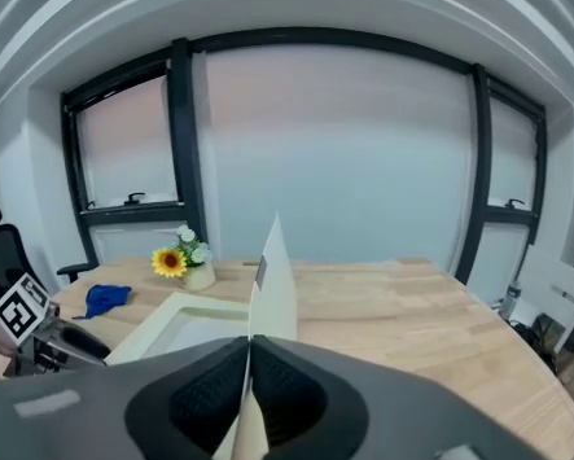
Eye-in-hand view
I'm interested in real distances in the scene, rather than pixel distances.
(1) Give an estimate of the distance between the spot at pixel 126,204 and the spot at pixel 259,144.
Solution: Around 86.4 centimetres, point to point.
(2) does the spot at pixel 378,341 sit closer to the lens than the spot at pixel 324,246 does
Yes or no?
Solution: yes
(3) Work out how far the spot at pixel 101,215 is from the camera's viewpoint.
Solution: I'd say 88.7 centimetres.
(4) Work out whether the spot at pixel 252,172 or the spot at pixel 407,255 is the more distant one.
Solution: It would be the spot at pixel 407,255.
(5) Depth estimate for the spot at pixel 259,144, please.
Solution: Roughly 90.5 centimetres.
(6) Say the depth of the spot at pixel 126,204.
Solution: 92.3 centimetres or so.
